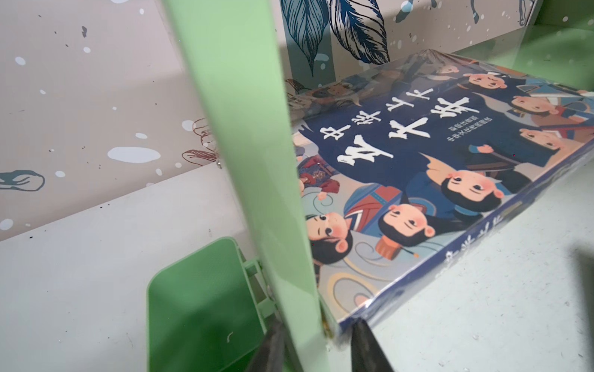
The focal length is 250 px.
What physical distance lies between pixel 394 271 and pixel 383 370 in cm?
4.0

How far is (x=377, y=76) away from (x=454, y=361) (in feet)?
0.78

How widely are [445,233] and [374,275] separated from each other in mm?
39

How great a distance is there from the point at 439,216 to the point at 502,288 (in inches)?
7.36

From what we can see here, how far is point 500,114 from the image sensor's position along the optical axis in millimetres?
163

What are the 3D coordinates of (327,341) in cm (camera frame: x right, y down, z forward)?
(1.4, 6.3, 10.9)

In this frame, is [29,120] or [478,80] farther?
[29,120]

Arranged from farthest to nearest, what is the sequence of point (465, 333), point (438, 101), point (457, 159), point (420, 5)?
point (420, 5) → point (465, 333) → point (438, 101) → point (457, 159)

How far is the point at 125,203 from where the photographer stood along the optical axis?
408 mm

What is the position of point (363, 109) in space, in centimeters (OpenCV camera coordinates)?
(5.3, -5.6, 19.4)

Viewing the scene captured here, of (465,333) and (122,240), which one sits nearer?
(465,333)

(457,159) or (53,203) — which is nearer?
(457,159)

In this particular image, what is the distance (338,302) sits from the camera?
9.5cm

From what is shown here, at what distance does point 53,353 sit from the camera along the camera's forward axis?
0.26 meters

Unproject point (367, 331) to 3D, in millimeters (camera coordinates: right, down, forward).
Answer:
(24, 45, 83)

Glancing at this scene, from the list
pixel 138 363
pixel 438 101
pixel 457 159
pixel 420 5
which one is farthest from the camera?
pixel 420 5

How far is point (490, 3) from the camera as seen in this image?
53.3cm

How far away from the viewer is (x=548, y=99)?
16.7cm

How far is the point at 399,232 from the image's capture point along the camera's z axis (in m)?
0.11

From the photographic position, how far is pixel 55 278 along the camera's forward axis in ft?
1.07

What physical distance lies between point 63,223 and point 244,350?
1.151ft

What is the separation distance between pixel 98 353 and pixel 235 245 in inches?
7.72

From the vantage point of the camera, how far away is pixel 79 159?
0.39 m
